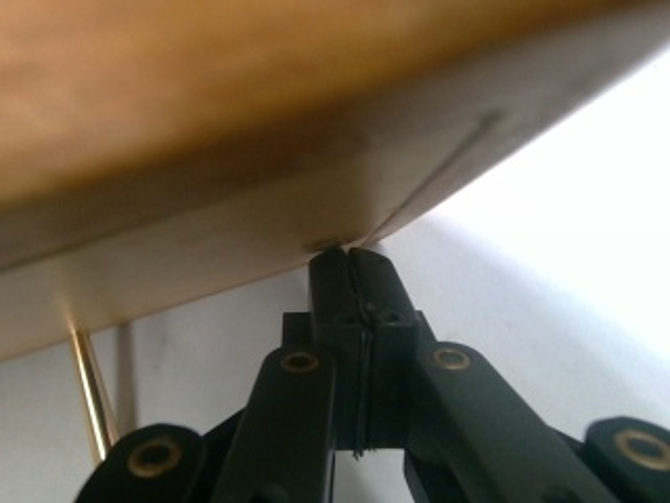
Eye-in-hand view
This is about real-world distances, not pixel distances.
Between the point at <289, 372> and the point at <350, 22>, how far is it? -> 4.8 centimeters
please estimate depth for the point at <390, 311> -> 8.3 centimeters
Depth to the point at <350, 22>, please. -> 4.5 centimeters
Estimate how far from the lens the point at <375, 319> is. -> 8.0 centimeters
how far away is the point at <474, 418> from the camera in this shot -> 6.0 centimeters
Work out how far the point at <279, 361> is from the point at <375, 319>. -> 1.9 centimeters
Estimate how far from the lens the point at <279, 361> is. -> 7.0 centimeters
